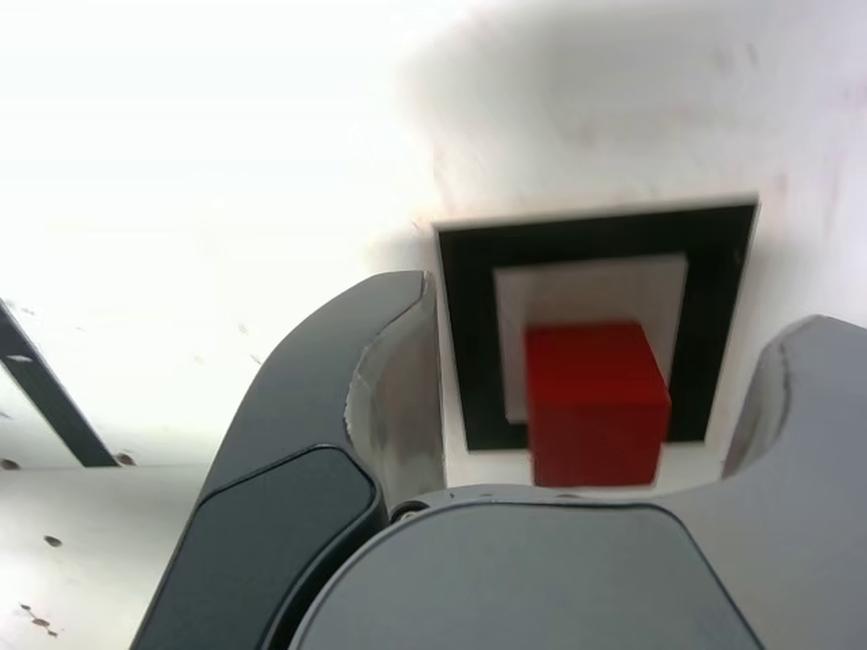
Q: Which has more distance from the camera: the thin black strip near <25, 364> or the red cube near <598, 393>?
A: thin black strip
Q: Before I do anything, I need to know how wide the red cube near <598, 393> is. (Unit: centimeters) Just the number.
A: 4.0
